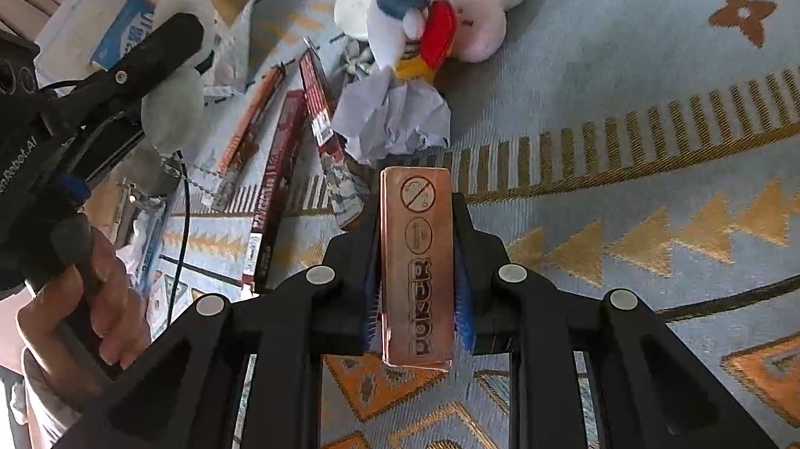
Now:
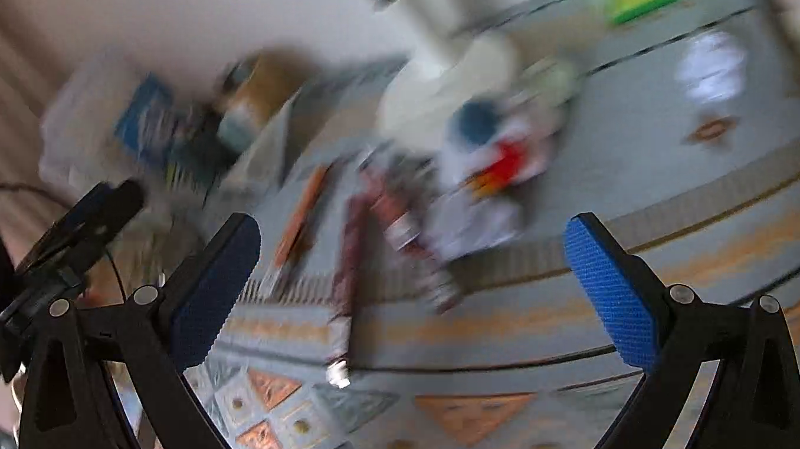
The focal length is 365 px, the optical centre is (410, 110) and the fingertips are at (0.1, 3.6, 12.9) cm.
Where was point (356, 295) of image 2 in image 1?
[277, 205]
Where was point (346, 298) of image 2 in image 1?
[266, 207]
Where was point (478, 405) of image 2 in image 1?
[380, 368]
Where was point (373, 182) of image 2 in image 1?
[307, 72]
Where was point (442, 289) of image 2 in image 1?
[353, 200]
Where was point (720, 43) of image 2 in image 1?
out of view
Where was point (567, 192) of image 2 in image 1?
[525, 85]
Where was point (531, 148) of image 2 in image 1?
[475, 21]
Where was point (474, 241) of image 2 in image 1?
[392, 139]
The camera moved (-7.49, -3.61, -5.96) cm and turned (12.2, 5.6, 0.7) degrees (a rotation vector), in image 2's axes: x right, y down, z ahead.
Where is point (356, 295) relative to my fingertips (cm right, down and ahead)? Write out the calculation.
Match in image 1: (277, 205)
Lens distortion: large, but it has little effect on this depth
Corrected for the turn = (277, 205) rotated by (-12.2, -5.6, -0.7) degrees = (223, 303)
Parallax in x = 223 - 356 = -133 px
Pixels from centre = 223 - 410 = -187 px
Depth = (focal length * move right - pixels from centre * move ahead) / parallax = (365 * (-7.49) - (-187) * (-5.96)) / (-133) = (-2733.85 - 1114.52) / (-133) = -3848.37 / (-133) = 28.9 cm
Right of the camera: about -4.8 cm
Down from the camera: about 16.3 cm
Offset = (right, down, depth) - fingertips = (-4.8, 16.3, 28.9) - (0.1, 3.6, 12.9) = (-4.9, 12.7, 16.0) cm
Would closing now pinch that exact spot? no
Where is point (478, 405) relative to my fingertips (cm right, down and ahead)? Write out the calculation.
Match in image 1: (380, 368)
Lens distortion: too large to triangulate
Estimated depth: about 17.8 cm
Right of the camera: about 4.4 cm
Down from the camera: about 19.4 cm
Offset = (right, down, depth) - fingertips = (4.4, 19.4, 17.8) - (0.1, 3.6, 12.9) = (4.3, 15.8, 4.9) cm
Would closing now pinch that exact spot? no
